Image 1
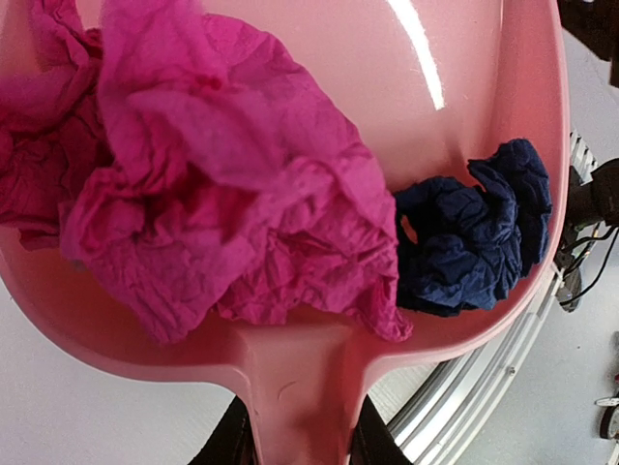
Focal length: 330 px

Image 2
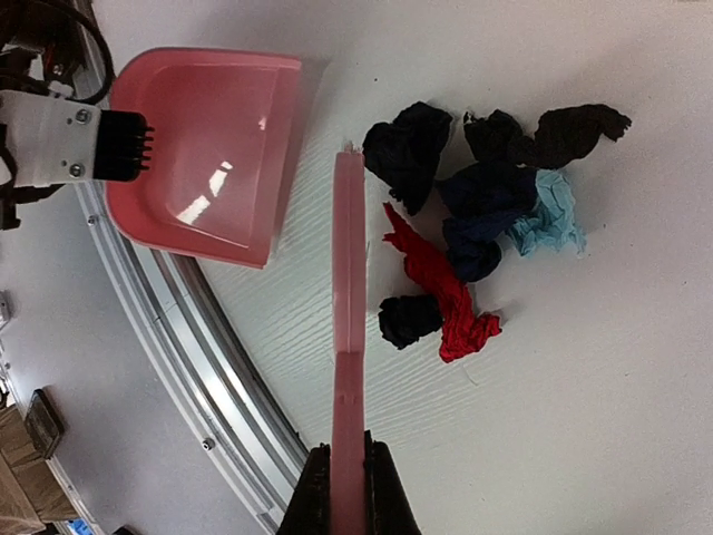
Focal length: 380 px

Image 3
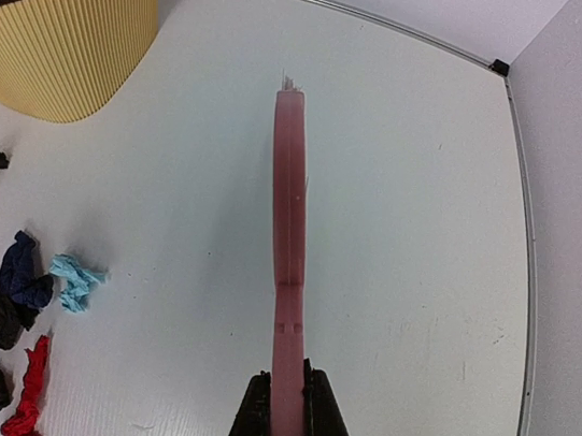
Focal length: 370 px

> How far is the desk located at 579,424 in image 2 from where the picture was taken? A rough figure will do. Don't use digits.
twenty-two centimetres
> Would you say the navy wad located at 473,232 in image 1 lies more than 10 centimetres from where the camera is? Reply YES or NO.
NO
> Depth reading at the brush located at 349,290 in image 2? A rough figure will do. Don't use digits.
eleven centimetres
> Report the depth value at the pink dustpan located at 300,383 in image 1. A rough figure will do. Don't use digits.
seven centimetres
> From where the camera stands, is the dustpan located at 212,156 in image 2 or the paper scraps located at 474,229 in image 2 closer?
the paper scraps
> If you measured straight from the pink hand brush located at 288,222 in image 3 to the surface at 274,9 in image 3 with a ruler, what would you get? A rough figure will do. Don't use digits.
forty-five centimetres
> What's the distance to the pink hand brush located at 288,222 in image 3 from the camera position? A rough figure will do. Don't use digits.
eleven centimetres
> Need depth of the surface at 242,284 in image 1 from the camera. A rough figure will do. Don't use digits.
six centimetres
